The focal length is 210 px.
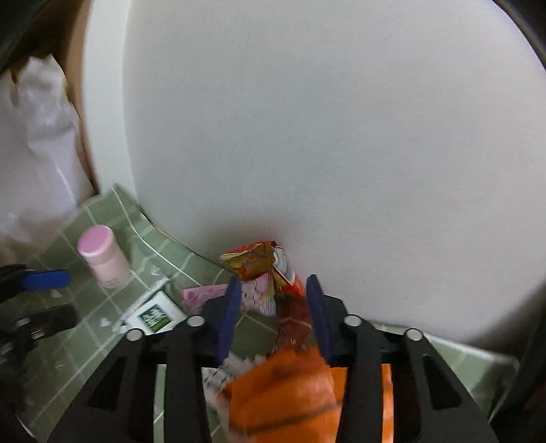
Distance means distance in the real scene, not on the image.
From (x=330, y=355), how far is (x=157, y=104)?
231 millimetres

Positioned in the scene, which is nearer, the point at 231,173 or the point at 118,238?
the point at 231,173

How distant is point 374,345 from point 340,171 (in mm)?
92

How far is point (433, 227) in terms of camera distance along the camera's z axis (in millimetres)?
99

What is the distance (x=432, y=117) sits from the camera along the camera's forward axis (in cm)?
7.0

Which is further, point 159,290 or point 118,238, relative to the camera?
point 118,238

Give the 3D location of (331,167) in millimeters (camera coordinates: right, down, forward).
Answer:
(34, -36, 116)

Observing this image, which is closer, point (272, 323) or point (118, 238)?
point (272, 323)

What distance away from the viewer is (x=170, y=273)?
229 millimetres

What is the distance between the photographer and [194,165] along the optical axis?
0.570 feet

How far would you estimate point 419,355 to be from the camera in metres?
0.051

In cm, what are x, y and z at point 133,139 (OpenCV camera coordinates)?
(-17.5, -11.3, 20.7)

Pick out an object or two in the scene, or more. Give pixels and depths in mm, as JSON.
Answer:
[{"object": "red-and-gold wrapper", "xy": [263, 262], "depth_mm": 158}, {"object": "orange bag", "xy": [283, 392], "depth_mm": 99}]

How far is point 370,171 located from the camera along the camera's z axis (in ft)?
0.346

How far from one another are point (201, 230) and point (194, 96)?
0.139 metres

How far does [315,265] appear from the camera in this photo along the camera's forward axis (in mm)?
166

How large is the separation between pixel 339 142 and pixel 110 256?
25.1 centimetres

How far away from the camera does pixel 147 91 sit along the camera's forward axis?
152mm
